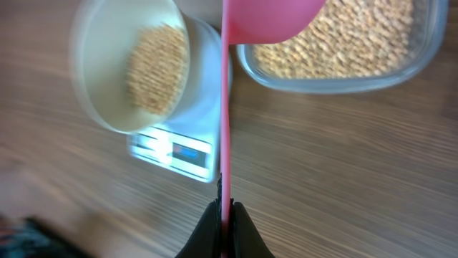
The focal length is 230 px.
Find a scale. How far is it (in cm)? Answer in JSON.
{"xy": [177, 144], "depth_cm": 33.7}
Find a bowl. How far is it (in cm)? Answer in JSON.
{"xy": [333, 85], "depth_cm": 20.4}
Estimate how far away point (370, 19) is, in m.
0.21
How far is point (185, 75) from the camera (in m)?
0.23
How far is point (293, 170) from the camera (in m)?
0.29
